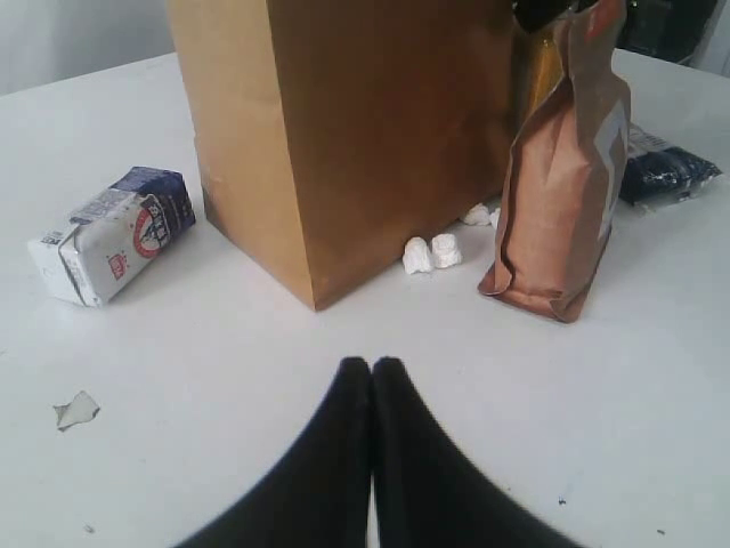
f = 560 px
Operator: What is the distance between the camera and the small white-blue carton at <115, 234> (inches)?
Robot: 14.0 in
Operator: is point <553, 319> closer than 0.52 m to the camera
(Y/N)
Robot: Y
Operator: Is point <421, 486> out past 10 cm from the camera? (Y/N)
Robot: N
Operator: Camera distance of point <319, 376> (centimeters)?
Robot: 32.1 cm
